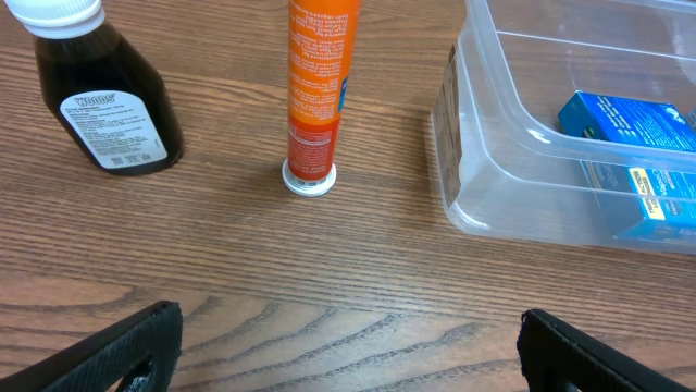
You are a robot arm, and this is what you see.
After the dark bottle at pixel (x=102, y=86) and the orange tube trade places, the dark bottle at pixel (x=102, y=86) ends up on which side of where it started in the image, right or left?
right
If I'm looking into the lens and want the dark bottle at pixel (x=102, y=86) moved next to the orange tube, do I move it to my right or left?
left
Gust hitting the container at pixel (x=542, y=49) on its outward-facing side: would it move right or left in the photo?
left
